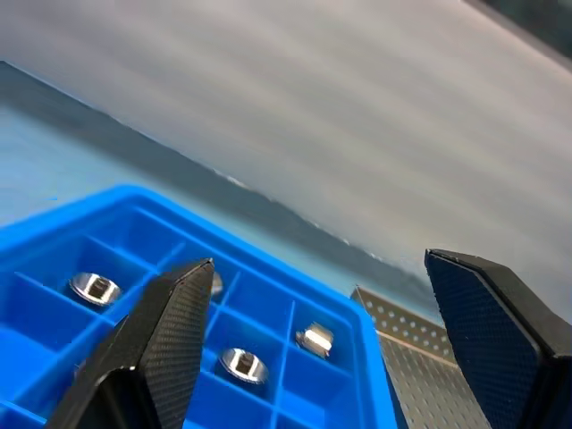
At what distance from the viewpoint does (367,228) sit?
0.610 m

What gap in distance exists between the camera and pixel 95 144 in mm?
490

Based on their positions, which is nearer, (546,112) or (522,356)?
(522,356)

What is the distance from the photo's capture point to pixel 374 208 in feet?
1.952

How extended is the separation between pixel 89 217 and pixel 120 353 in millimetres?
200

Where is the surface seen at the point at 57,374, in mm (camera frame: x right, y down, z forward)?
(-107, 74, 163)

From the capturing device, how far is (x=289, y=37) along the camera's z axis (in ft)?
1.672

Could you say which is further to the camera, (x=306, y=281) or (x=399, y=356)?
(x=399, y=356)

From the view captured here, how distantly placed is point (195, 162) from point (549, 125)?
0.563m

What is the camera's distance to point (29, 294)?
190 millimetres

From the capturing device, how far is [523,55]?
1.664 feet

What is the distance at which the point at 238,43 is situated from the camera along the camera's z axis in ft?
1.684

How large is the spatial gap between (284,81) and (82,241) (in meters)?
0.388

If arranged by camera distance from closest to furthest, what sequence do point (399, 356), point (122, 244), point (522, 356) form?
point (522, 356) → point (122, 244) → point (399, 356)

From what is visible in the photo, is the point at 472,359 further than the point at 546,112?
No

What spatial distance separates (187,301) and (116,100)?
565 mm

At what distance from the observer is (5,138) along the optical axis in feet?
1.293

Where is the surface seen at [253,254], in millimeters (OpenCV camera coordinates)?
(-27, 31, 284)

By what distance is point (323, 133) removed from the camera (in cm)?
55.2

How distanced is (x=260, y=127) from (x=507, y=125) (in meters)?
0.384

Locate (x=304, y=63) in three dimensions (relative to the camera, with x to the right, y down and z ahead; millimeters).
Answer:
(26, -228, 524)

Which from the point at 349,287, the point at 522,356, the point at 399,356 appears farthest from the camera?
the point at 349,287

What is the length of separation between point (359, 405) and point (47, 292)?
0.200m
